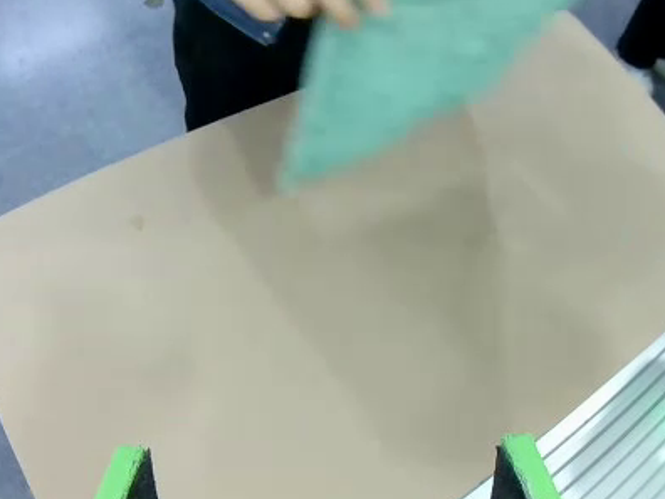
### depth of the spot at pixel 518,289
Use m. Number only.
0.806

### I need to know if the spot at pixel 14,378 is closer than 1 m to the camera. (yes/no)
yes

